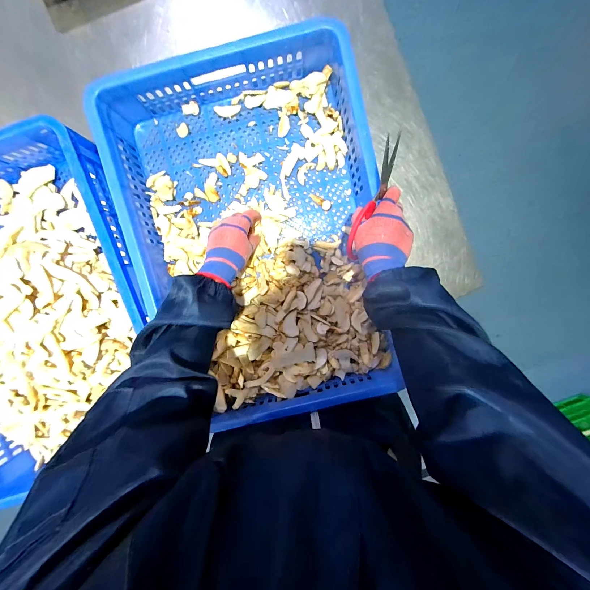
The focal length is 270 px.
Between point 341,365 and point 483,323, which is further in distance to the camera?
point 483,323

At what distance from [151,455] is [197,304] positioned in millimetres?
182

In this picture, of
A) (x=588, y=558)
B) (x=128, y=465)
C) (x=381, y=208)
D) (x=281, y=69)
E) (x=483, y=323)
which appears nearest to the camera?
(x=588, y=558)

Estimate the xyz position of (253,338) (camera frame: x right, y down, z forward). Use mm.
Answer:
(-76, 79, 486)

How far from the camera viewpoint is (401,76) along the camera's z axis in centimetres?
50.5

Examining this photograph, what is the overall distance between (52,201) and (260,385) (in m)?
0.523

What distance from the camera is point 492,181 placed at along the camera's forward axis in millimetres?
1703

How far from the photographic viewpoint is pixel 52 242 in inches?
19.40

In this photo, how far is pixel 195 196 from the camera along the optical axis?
0.505 m

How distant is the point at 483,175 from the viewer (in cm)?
174.3

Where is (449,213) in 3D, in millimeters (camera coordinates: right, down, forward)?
(305, -160, 524)

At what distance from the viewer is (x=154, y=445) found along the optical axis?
0.219 m

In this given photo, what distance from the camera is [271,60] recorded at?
1.407 ft

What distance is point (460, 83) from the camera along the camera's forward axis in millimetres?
1614

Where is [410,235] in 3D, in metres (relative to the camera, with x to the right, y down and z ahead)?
(0.174, -0.090, 0.403)

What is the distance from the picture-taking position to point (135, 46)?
1.576 ft

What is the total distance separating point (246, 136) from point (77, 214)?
1.160 feet

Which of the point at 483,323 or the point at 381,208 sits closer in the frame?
the point at 381,208

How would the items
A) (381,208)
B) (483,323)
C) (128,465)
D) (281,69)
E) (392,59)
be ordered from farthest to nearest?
(483,323)
(392,59)
(281,69)
(381,208)
(128,465)

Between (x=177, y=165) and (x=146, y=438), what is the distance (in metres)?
0.474

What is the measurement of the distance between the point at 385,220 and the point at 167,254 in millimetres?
392

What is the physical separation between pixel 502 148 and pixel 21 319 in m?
2.247

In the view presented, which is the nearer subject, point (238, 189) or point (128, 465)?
point (128, 465)
